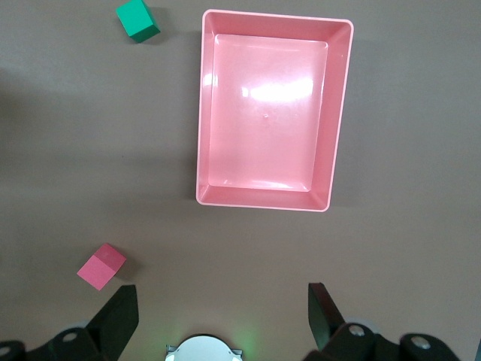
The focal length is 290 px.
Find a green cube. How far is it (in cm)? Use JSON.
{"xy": [134, 14], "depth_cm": 49.2}
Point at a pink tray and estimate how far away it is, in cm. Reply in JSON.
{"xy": [274, 69], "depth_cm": 56.1}
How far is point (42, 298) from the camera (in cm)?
69.0
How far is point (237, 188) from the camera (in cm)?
61.5
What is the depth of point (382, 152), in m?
0.600
